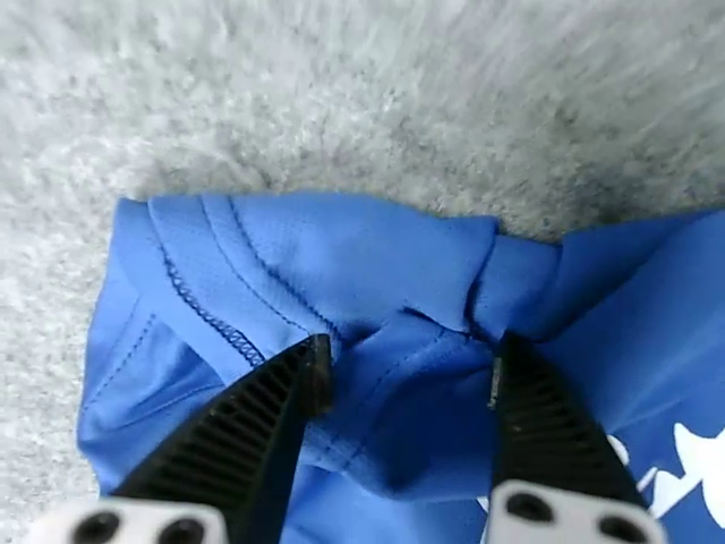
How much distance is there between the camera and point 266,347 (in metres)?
0.138

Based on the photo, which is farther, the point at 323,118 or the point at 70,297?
the point at 70,297

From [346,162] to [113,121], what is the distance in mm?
58

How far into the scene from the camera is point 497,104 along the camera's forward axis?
0.395 feet

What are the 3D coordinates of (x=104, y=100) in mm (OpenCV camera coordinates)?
(-59, -40, 125)

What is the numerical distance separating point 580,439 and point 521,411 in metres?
0.011

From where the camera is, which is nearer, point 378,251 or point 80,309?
point 378,251

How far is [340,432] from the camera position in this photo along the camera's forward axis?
0.134 m

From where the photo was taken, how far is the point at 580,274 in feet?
0.406

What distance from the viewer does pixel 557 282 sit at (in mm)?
126

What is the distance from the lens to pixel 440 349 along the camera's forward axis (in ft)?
0.440

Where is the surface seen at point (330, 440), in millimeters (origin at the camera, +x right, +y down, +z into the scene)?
(-5, 45, 134)

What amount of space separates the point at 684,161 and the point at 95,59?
0.466ft

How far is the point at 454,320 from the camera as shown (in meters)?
0.130

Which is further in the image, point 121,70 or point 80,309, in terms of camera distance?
point 80,309

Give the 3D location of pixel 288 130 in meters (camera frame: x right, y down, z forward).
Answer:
(-0.015, -0.033, 0.126)

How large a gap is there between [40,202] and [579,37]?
0.139m

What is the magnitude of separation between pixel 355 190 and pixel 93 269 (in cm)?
7.9

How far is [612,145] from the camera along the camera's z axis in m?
0.124

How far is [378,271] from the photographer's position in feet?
0.425

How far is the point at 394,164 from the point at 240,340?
0.062m
